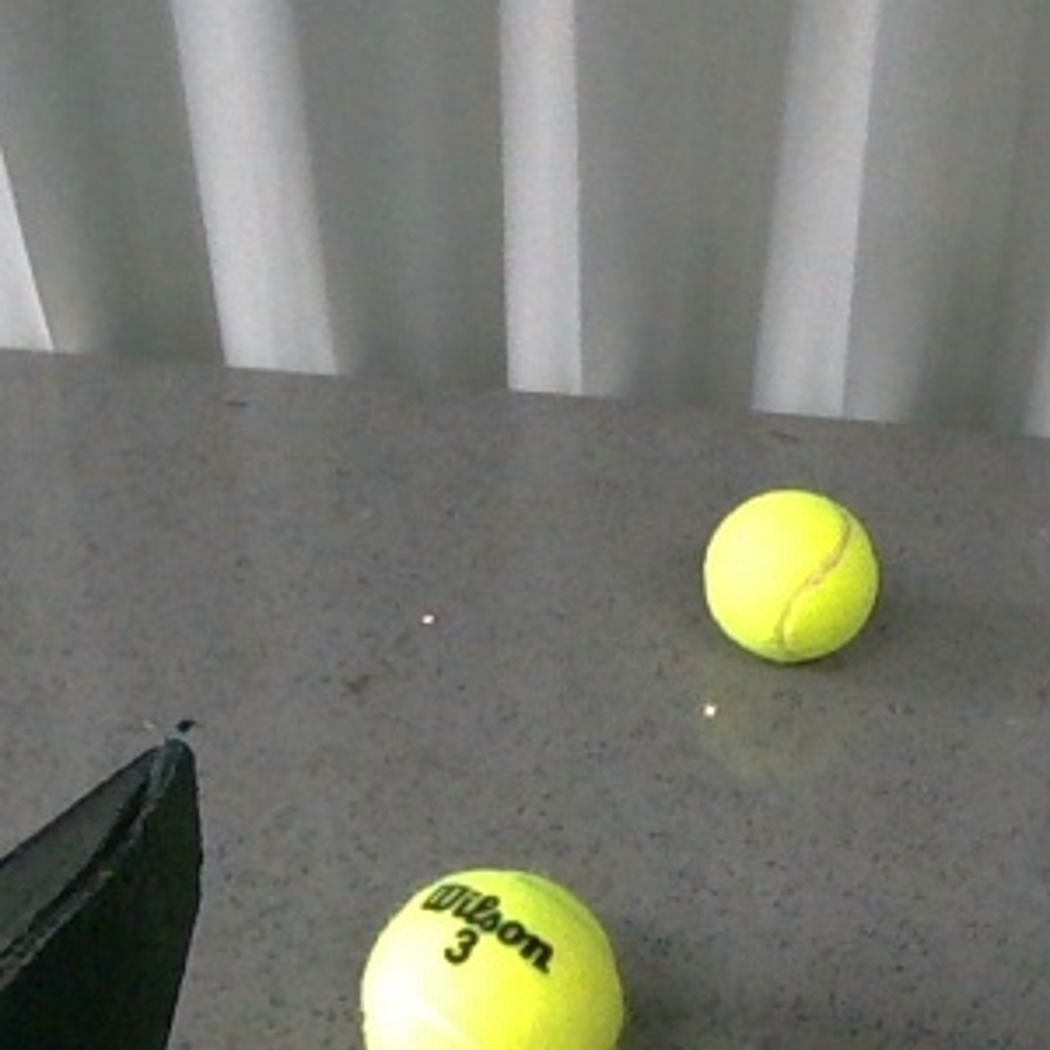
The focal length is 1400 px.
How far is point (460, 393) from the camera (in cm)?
74.4
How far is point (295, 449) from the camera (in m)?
0.690
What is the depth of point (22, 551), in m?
0.605
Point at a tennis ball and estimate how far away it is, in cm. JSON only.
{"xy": [488, 981], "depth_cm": 34.9}
